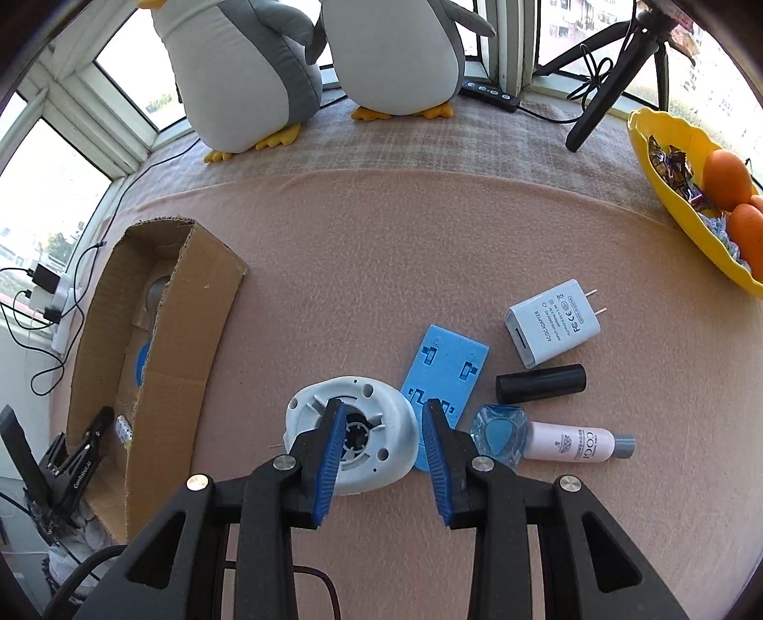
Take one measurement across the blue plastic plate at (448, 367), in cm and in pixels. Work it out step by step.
Actual size ≈ 3.7 cm
Opposite edges: (401, 385), (462, 412)
Size in pixels = sqrt((462 - 401)^2 + (412 - 385)^2) = 67 px
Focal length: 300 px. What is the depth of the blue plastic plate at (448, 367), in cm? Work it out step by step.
Depth = focal length * actual size / size in pixels = 300 * 3.7 / 67 = 16.6 cm
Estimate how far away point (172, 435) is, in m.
0.16
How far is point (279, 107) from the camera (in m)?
0.23
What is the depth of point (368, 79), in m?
0.20
